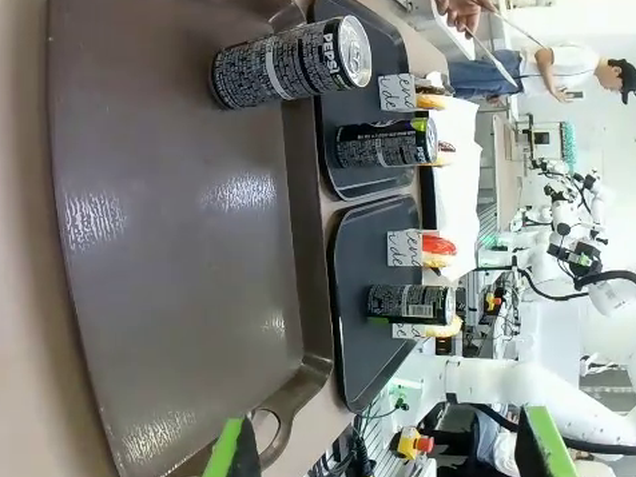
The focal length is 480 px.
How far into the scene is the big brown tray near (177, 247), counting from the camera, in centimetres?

33.2 cm

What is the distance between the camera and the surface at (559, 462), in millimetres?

91 mm

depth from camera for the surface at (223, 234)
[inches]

14.9 in

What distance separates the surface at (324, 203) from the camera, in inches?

21.1 in

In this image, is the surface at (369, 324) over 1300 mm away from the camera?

no

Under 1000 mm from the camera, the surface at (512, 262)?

no

